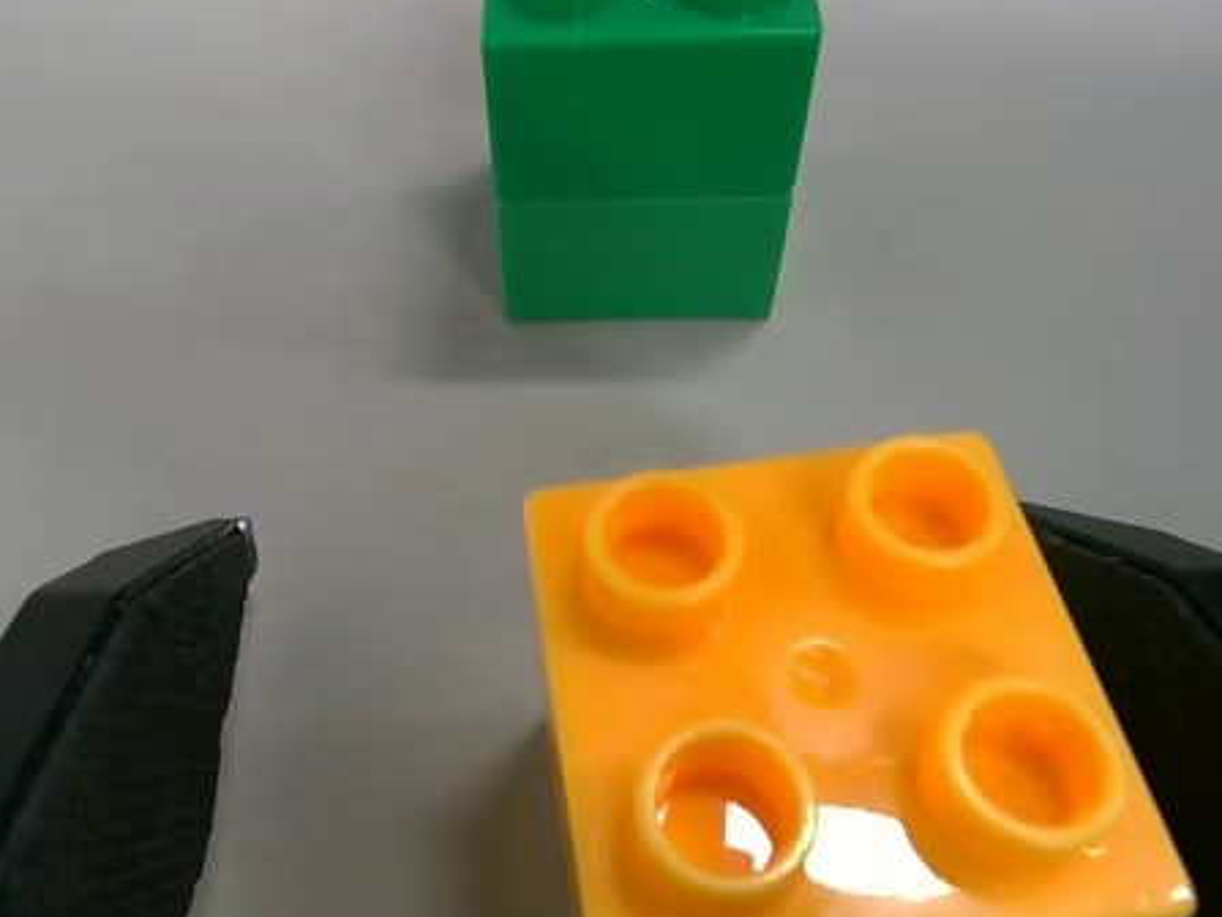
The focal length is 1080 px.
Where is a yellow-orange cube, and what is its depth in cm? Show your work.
Location: (860, 811)
Opposite edges: (559, 787), (1103, 698)
Apparent size = sqrt((1103 - 559)^2 + (787 - 698)^2) = 551 px
Real size ≈ 3.4 cm
Depth = focal length * real size / apparent size = 1080 * 3.4 / 551 = 6.7 cm
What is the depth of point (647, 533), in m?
0.073
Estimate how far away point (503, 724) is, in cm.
9.6
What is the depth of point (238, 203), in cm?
13.8
